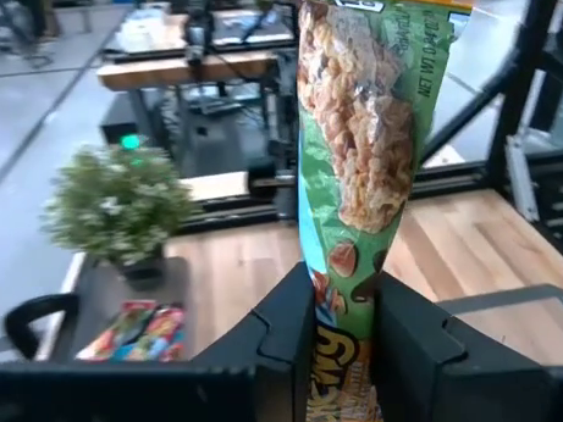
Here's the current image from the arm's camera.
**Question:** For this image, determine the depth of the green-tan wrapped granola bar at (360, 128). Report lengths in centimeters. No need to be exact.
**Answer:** 8 cm.

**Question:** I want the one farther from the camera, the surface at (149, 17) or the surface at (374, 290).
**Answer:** The surface at (149, 17).

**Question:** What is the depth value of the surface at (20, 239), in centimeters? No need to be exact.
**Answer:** 225 cm.

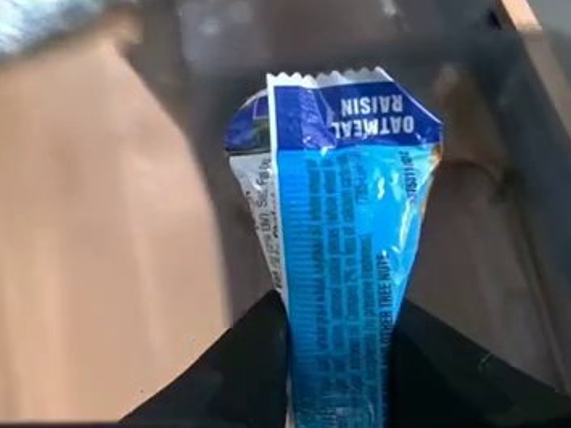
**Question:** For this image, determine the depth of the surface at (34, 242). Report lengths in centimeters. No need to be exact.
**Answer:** 25 cm.

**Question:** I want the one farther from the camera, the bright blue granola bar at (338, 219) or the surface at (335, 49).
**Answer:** The surface at (335, 49).

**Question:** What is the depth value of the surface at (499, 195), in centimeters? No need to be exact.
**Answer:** 25 cm.

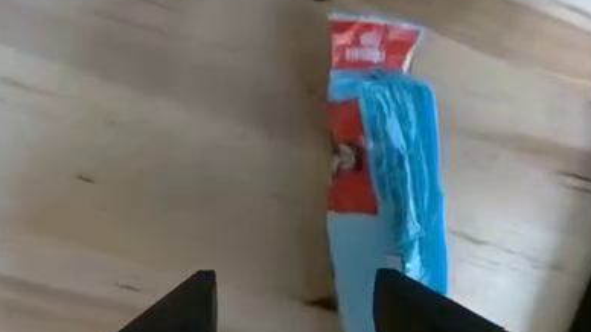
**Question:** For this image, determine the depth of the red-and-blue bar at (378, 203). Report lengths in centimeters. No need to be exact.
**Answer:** 13 cm.

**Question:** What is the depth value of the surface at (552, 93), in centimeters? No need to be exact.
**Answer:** 16 cm.

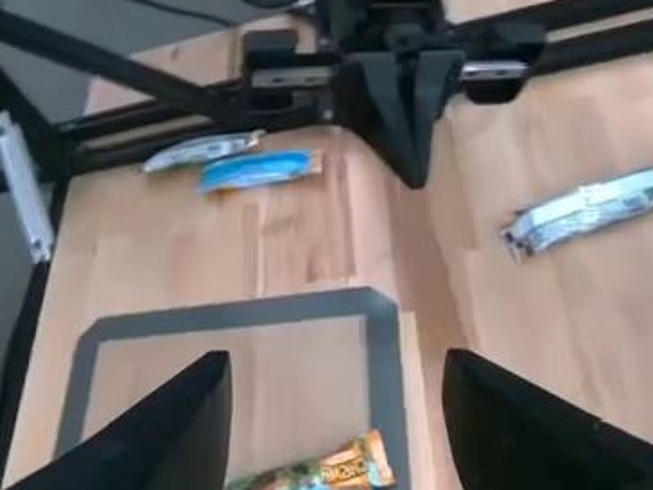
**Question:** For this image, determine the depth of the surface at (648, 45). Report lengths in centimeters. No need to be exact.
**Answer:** 55 cm.

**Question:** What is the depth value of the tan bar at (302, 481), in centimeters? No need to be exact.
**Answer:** 40 cm.

